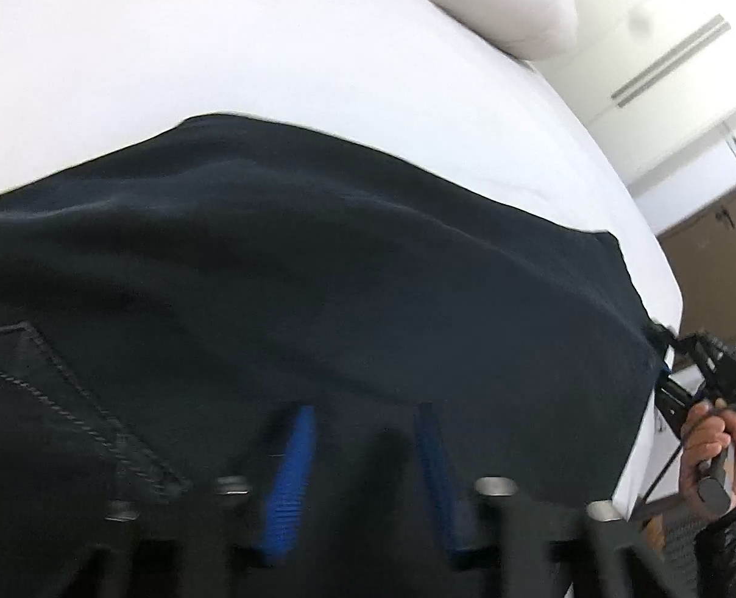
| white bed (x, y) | 161,49 |
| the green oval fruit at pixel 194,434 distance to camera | Green oval fruit not visible |
